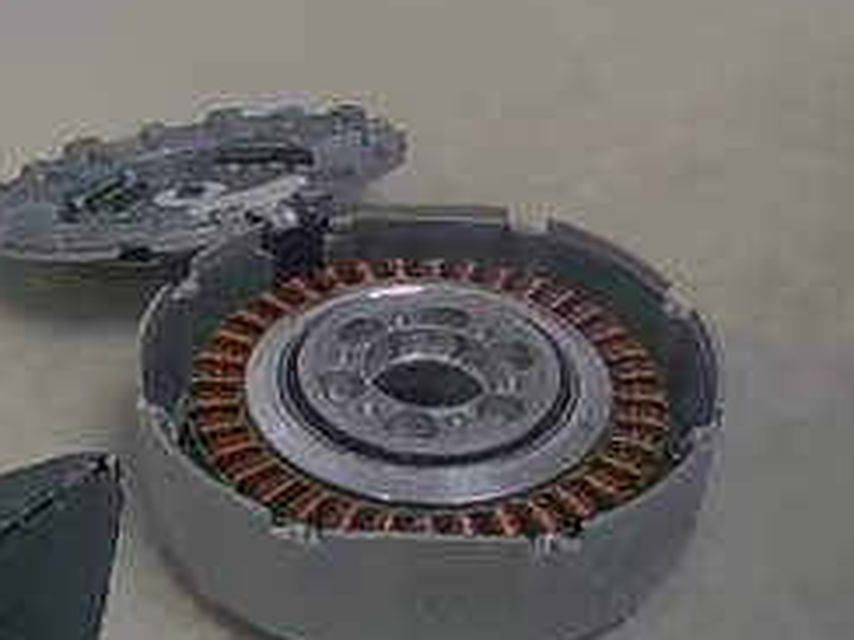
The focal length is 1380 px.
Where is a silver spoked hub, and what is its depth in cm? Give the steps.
Location: (397, 389)
Opposite edges: (246, 393), (610, 393)
Size in pixels = 610 - 246 = 364 px
Actual size: about 5.8 cm
Depth = focal length * actual size / size in pixels = 1380 * 5.8 / 364 = 22.0 cm
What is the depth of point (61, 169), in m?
0.276
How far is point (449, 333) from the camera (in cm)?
23.0
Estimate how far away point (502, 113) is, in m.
0.340
